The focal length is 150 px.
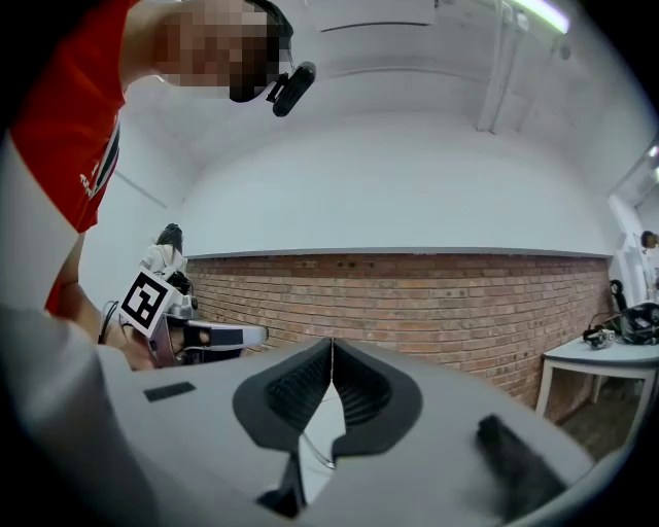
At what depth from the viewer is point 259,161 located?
1441 mm

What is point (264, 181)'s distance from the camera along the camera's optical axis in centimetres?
127.6

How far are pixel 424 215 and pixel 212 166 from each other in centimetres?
294.5

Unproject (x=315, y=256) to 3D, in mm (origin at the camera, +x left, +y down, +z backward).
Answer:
(107, -42, -1057)

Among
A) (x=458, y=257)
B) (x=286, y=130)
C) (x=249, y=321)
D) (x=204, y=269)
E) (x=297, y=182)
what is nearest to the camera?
(x=458, y=257)

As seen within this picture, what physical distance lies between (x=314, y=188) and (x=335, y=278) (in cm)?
67.0

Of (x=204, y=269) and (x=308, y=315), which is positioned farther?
(x=204, y=269)

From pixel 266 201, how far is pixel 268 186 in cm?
17.3

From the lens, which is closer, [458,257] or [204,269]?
[458,257]

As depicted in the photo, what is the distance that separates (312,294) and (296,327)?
0.23 meters

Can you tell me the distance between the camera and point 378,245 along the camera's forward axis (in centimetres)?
82.6

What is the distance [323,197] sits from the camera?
1029mm

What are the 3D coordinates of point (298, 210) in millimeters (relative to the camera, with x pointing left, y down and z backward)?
(233, -369, -1046)

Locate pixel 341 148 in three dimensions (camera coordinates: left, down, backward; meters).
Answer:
(-0.088, -1.000, -1.177)

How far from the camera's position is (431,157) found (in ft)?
3.08

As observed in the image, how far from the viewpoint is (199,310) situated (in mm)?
1197

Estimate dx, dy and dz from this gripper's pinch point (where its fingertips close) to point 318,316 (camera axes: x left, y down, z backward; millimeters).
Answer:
(70, 274, -811)

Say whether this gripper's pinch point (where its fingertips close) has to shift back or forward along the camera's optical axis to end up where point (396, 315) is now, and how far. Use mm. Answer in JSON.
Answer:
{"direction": "forward", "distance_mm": 702}

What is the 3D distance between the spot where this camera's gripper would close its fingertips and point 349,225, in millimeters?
854

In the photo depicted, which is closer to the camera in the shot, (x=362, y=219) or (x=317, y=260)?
(x=362, y=219)

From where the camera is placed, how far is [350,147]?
1157 millimetres

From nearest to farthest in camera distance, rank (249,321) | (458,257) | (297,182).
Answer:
(458,257), (249,321), (297,182)

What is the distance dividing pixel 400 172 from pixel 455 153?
0.59 m

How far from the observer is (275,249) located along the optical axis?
0.99 meters

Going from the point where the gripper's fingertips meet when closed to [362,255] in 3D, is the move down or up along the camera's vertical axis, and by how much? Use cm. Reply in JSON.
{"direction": "up", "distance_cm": 9.9}

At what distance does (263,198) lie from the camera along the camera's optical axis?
47.11 inches

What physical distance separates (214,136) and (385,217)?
2.70 metres
